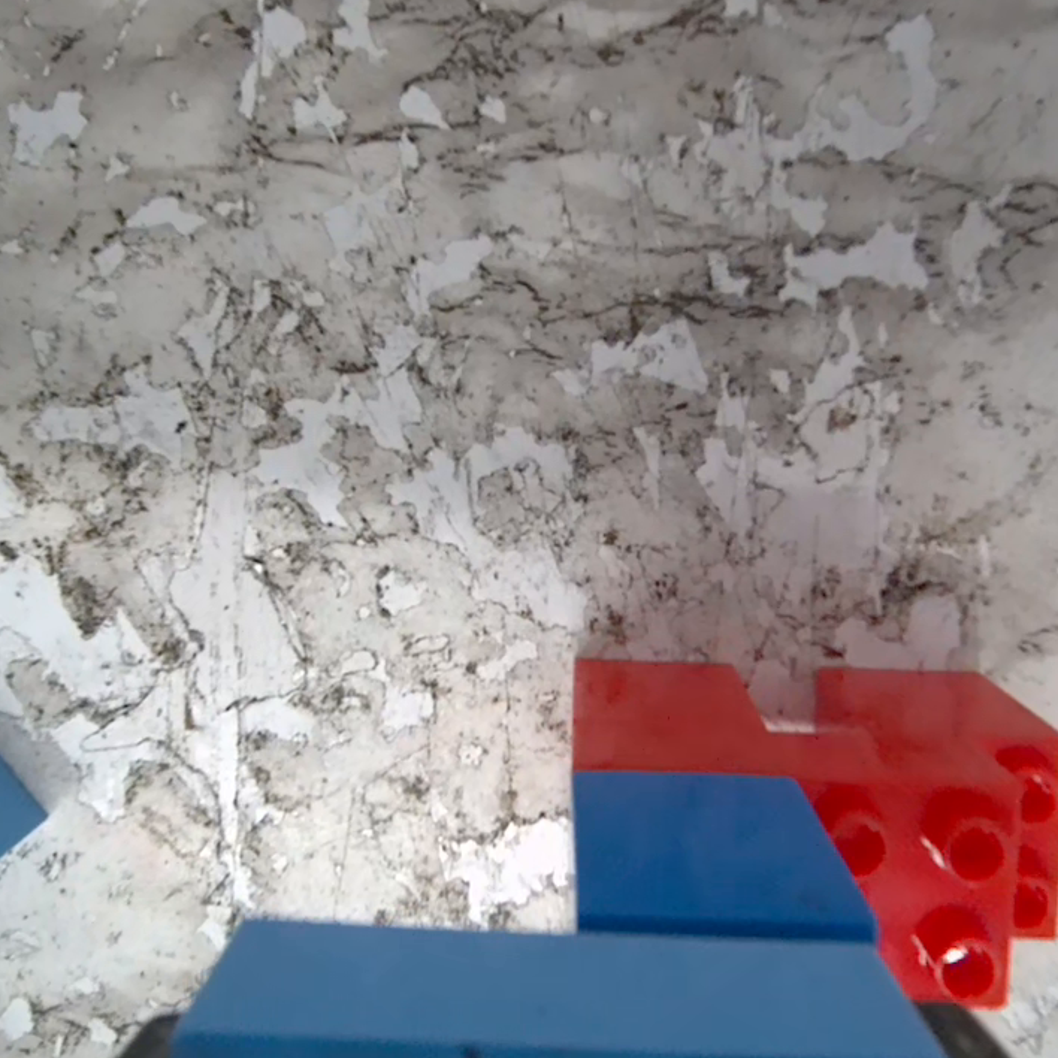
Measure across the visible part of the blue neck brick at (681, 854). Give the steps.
Physical span ≈ 2.9 cm
Edge pixels: (576, 850), (840, 861)
Apparent span = √((840 − 576)² + (861 − 850)²) = 264 px
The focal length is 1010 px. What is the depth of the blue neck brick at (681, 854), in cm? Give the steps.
Distance = focal length × physical span / apparent span = 1010 × 2.9 / 264 = 11.1 cm
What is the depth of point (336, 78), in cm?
18.7
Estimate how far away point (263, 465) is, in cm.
19.7
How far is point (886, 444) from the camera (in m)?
0.191
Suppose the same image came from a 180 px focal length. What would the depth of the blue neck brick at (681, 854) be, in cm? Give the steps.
Distance = focal length × physical span / apparent span = 180 × 2.9 / 264 = 2.0 cm
